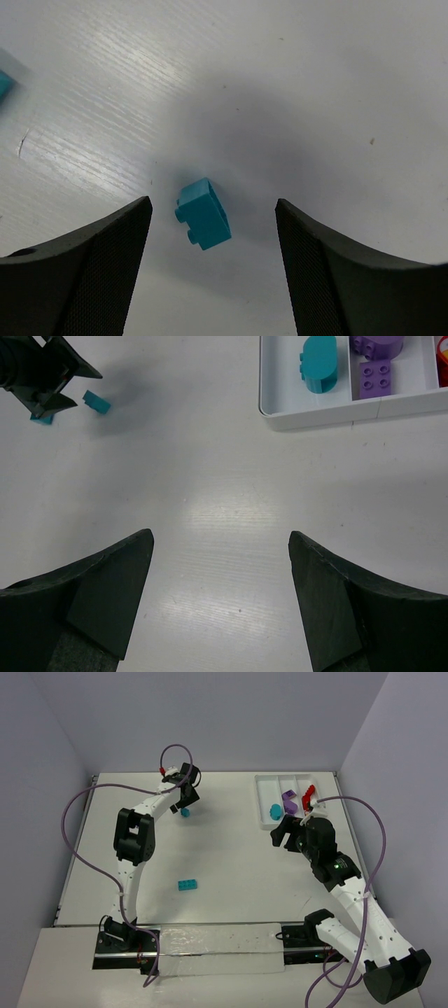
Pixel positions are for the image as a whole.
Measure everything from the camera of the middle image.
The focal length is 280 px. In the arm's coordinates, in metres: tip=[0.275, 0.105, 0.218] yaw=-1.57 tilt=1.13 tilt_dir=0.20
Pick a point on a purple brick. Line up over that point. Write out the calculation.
Purple brick: pixel (377, 378)
Going straight down, the gripper lands at: (293, 551)
Offset right in the image ≈ 0.107 m
Offset up in the image ≈ 0.189 m
Image right, in the arm's axes = (cos(yaw), sin(yaw)) = (cos(-1.57), sin(-1.57)) = (0.001, -1.000)
Image up, in the arm's axes = (-sin(yaw), cos(yaw)) = (1.000, 0.001)
Move = offset right × image right + offset up × image up = 0.107 × (0.001, -1.000) + 0.189 × (1.000, 0.001) = (0.189, -0.107) m
Target = tip + move = (0.275, 0.105) + (0.189, -0.107) = (0.464, -0.002) m
Distance to move = √(0.189² + (-0.107)²) = 0.217 m
Lined up before the move (within 0.02 m)? 0.217 ≥ 0.02, so no
